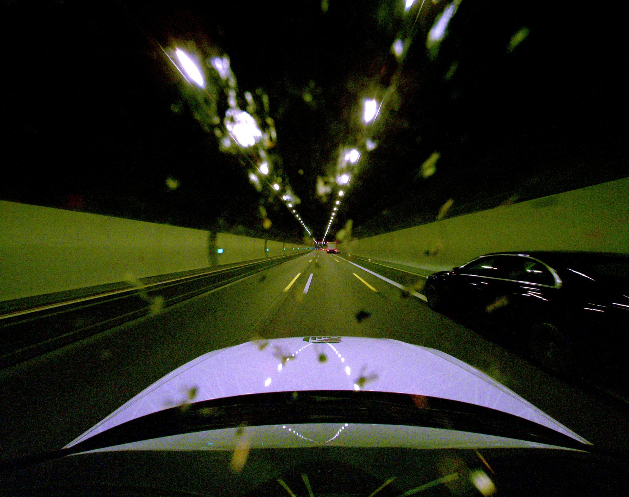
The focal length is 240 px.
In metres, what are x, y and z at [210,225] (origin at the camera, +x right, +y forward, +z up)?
(-9.10, 19.81, 1.81)

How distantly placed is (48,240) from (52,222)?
63cm

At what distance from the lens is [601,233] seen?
19.8 ft

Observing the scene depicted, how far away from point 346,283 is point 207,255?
14449 millimetres

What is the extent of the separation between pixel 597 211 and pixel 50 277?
16826mm

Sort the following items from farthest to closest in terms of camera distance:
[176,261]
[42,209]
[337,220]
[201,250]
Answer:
1. [337,220]
2. [201,250]
3. [176,261]
4. [42,209]

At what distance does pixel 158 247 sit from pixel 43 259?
230 inches

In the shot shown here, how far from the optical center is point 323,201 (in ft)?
108

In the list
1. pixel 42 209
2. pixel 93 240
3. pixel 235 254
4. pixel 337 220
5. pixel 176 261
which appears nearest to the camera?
pixel 42 209

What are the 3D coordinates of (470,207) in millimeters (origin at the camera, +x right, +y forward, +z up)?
(6925, 10754, 1788)

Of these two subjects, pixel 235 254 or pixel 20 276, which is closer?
pixel 20 276

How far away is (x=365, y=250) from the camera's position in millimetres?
38599

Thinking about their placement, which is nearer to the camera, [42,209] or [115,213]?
[42,209]

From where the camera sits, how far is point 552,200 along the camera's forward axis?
7071 mm

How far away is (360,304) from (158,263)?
1292 cm

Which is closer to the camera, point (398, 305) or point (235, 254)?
point (398, 305)

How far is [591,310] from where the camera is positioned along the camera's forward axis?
2.36 meters

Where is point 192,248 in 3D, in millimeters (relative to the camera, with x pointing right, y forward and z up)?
(-9456, 17611, -80)

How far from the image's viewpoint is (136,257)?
12.3 m

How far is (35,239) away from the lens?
7936 millimetres

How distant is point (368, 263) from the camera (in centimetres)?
2245

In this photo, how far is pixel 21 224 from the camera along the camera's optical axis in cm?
754

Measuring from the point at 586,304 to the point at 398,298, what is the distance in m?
4.62
